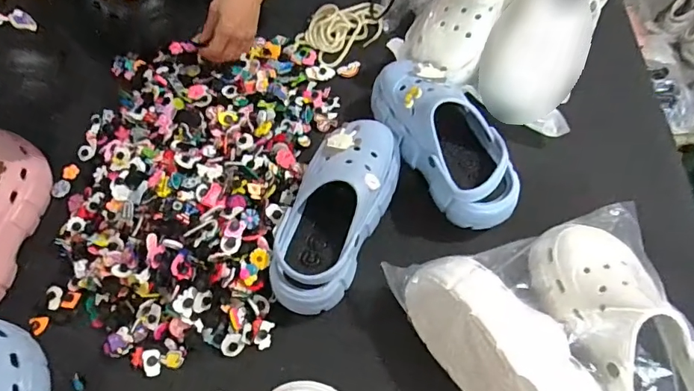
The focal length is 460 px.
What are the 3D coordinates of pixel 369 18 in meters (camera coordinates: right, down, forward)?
(0.036, -0.300, 0.799)

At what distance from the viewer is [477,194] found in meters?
0.577

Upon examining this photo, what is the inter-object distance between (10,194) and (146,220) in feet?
0.642

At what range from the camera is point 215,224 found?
21.52 inches

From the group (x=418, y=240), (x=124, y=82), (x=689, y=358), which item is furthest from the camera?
(x=124, y=82)

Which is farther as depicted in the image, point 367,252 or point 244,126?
point 244,126

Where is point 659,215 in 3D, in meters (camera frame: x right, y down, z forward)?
(0.384, 0.026, 0.601)

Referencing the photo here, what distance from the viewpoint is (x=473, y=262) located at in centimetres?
52.5

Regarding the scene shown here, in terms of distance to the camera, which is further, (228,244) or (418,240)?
(418,240)

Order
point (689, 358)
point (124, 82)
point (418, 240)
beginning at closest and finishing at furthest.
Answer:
point (689, 358), point (418, 240), point (124, 82)

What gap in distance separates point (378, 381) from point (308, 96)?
0.427 meters

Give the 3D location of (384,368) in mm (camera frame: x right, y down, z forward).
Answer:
(42, 201, 538)

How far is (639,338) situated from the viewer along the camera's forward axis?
46.5 centimetres

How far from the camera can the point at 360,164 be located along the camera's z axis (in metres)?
0.574

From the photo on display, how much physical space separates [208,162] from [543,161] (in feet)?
1.544

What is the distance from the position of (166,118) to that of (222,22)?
0.165m

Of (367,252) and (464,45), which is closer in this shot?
(367,252)

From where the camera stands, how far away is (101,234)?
1.927ft

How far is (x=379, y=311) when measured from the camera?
55.7 centimetres

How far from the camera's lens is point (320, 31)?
77.7 centimetres

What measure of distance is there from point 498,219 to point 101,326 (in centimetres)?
52.2

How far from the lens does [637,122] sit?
694mm

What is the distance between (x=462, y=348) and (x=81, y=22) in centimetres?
75.1
